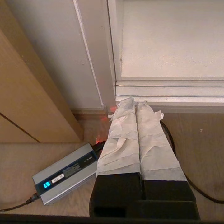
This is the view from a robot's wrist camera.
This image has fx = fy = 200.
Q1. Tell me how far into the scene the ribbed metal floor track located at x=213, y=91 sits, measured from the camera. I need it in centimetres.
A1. 68.5 centimetres

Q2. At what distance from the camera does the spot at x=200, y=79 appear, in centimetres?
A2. 70.2 centimetres

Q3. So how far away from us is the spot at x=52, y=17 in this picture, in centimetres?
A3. 36.6 centimetres

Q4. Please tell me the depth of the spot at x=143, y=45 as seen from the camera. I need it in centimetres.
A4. 77.8 centimetres

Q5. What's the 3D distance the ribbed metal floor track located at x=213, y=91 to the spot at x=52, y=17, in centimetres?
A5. 56.2 centimetres

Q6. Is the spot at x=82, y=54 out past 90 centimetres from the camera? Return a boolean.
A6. false

